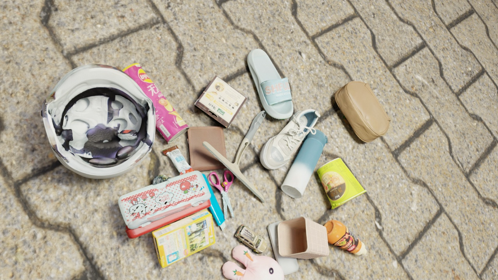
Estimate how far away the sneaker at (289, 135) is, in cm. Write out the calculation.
Edges: (317, 111), (263, 166)
True size across the view: about 22.2 cm
Size in pixels = sqrt((317 - 263)^2 + (166 - 111)^2) = 77 px
Focal length: about 360 px
Depth = focal length * true size / size in pixels = 360 * 22.2 / 77 = 103.8 cm
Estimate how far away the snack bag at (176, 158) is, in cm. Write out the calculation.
Edges: (168, 148), (185, 173)
True size across the view: about 7.8 cm
Size in pixels = sqrt((185 - 168)^2 + (173 - 148)^2) = 30 px
Depth = focal length * true size / size in pixels = 360 * 7.8 / 30 = 93.6 cm
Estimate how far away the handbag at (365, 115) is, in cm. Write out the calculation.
Edges: (346, 83), (380, 136)
True size across the view: about 20.8 cm
Size in pixels = sqrt((380 - 346)^2 + (136 - 83)^2) = 63 px
Depth = focal length * true size / size in pixels = 360 * 20.8 / 63 = 118.9 cm
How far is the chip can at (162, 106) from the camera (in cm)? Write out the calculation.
Edges: (125, 67), (179, 135)
True size across the view: about 22.3 cm
Size in pixels = sqrt((179 - 125)^2 + (135 - 67)^2) = 87 px
Depth = focal length * true size / size in pixels = 360 * 22.3 / 87 = 92.3 cm
